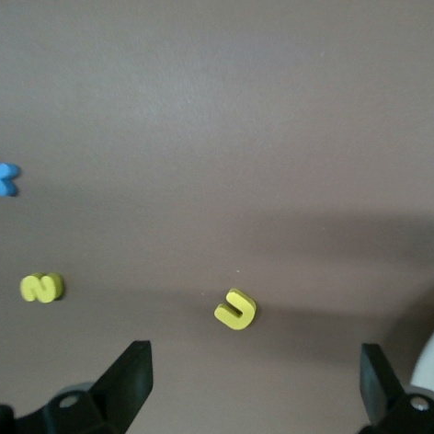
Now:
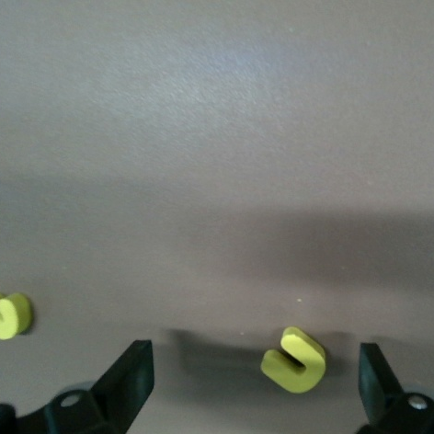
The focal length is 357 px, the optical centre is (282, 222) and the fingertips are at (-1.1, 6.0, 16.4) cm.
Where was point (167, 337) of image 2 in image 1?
[154, 299]
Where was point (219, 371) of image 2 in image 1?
[187, 318]
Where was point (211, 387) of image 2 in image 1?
[183, 329]
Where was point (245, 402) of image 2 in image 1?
[205, 337]
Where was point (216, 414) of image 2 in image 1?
[186, 346]
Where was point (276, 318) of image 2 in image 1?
[223, 283]
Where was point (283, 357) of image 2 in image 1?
[228, 307]
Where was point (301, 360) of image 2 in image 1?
[239, 309]
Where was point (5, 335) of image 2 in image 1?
[46, 299]
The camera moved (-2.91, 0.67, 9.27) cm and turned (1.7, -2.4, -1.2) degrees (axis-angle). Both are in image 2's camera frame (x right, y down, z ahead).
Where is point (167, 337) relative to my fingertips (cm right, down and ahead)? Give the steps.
In image 1: (154, 299)
Lens distortion: small
Corrected for the turn = (154, 299) rotated by (-1.7, 2.4, 1.2) degrees = (168, 306)
Parallax in y = 306 - 337 = -31 px
Pixels from centre = 306 - 222 = 84 px
Depth = (focal length · move down - pixels from centre · move ahead) / parallax = (357 · 0.67 - 84 · 9.27) / (-31) = (239.19 - 778.68) / (-31) = -539.49 / (-31) = 17.4 cm
Right of the camera = (x - centre x) · depth / focal length = (167 - 282) · 17.4 / 357 = -5.6 cm
Down from the camera = (y - centre y) · depth / focal length = (337 - 222) · 17.4 / 357 = 5.6 cm
Offset = (right, down, depth) - fingertips = (-5.6, 5.6, 17.4) - (-1.1, 6.0, 16.4) = (-4.5, -0.4, 1.0) cm
Between the fingers? maybe
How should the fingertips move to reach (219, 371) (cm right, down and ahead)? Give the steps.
In image 1: (187, 318)
Lens distortion: small
Corrected for the turn = (187, 318) rotated by (-1.7, 2.4, 1.2) degrees = (200, 327)
Parallax in y = 327 - 371 = -44 px
Pixels from centre = 327 - 222 = 105 px
Depth = (focal length · move down - pixels from centre · move ahead) / parallax = (357 · 0.67 - 105 · 9.27) / (-44) = (239.19 - 973.35) / (-44) = -734.16 / (-44) = 16.7 cm
Right of the camera = (x - centre x) · depth / focal length = (219 - 282) · 16.7 / 357 = -2.9 cm
Down from the camera = (y - centre y) · depth / focal length = (371 - 222) · 16.7 / 357 = 7.0 cm
Offset = (right, down, depth) - fingertips = (-2.9, 7.0, 16.7) - (-1.1, 6.0, 16.4) = (-1.8, 1.0, 0.3) cm
Between the fingers? maybe
